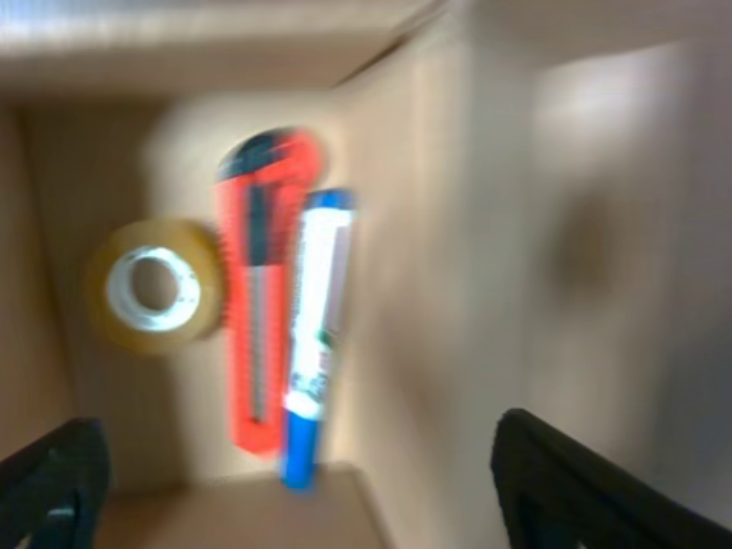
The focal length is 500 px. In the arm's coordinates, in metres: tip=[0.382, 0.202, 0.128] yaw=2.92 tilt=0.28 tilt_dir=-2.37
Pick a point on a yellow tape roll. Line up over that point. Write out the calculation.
Yellow tape roll: pixel (173, 243)
Going straight down, the gripper lands at: (252, 289)
Error right in the picture ≈ -0.036 m
Error up in the picture ≈ 0.022 m
Picture right, in the arm's axes = (cos(yaw), sin(yaw)) = (cos(2.92), sin(2.92)) = (-0.976, 0.220)
Picture up, in the arm's axes = (-sin(yaw), cos(yaw)) = (-0.220, -0.976)
Move = error right × picture right + error up × picture up = -0.036 × (-0.976, 0.220) + 0.022 × (-0.220, -0.976) = (0.030, -0.029) m
Target = tip + move = (0.382, 0.202) + (0.030, -0.029) = (0.412, 0.173) m
Length of the move = √(0.030² + (-0.029)²) = 0.042 m
Lined up already (within 0.02 m)? 0.042 ≥ 0.02, so no
